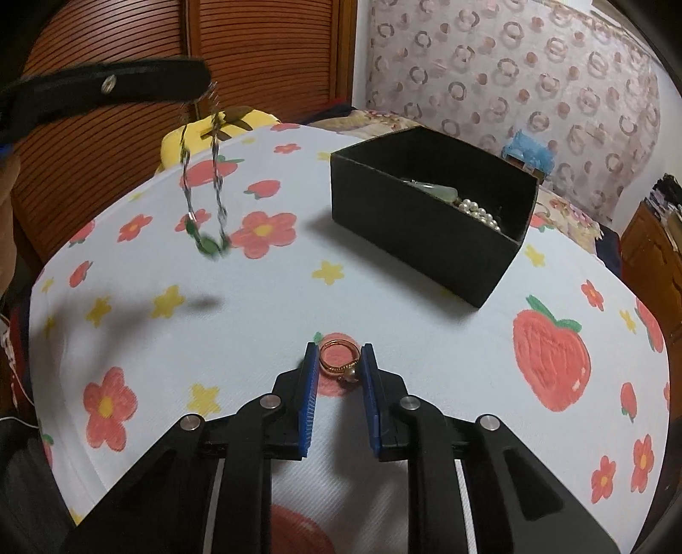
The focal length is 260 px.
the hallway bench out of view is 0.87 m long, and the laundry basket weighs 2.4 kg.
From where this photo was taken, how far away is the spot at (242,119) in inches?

22.1

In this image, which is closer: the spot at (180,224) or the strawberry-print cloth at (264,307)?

strawberry-print cloth at (264,307)

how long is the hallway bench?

the hallway bench is 0.87 m long.

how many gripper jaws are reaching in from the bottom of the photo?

there are two gripper jaws.

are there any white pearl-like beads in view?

yes, there are.

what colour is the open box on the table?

the open box is black.

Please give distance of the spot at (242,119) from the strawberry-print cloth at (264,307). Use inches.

25.7

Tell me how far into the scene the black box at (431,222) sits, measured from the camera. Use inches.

5.4

